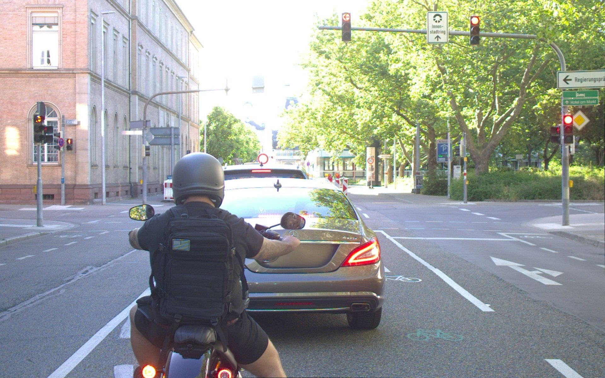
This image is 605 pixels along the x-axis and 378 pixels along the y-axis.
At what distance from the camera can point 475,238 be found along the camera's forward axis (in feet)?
81.9

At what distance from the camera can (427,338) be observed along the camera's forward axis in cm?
988

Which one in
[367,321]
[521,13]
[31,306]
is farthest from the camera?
[521,13]

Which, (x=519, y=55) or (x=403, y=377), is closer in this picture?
(x=403, y=377)

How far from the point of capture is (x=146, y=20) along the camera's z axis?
60760mm

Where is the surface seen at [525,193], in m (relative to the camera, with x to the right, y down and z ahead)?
(11.09, 0.40, 53.12)

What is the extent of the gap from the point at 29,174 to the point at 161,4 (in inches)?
891

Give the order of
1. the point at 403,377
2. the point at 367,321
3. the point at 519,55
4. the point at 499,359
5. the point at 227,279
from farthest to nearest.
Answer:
the point at 519,55 → the point at 367,321 → the point at 499,359 → the point at 403,377 → the point at 227,279

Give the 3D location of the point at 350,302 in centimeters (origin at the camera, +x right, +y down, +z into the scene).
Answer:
(42, 99, 915)

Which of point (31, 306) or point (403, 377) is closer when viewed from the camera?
point (403, 377)

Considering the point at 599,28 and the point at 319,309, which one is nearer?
the point at 319,309

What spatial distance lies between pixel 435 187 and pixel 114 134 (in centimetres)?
2845

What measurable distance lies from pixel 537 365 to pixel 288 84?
143 ft

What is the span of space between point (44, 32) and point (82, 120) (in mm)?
4343

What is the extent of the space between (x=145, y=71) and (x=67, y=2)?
503 inches

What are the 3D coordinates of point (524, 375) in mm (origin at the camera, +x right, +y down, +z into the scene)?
(1690, 1430, 8164)

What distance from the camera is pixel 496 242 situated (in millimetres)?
23920

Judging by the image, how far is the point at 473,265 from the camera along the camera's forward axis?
58.5 feet

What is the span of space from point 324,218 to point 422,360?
1.84 m

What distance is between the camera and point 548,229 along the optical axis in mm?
29360

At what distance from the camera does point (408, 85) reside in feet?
234

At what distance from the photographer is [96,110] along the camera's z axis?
158 feet

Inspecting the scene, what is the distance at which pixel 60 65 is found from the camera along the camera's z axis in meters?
48.5
